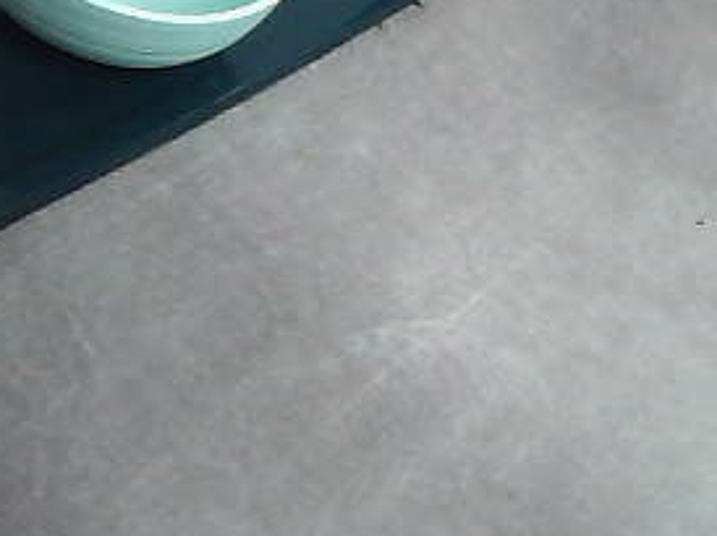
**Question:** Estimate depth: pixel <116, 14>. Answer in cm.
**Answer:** 37.0 cm

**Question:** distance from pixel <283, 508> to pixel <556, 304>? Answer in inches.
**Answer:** 5.5 in

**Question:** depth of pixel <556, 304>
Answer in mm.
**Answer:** 447 mm

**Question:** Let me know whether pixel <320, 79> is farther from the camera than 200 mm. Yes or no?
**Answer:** yes

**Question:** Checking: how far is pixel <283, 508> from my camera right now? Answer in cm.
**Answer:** 36.8 cm

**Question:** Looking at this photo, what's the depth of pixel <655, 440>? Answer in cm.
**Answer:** 43.4 cm

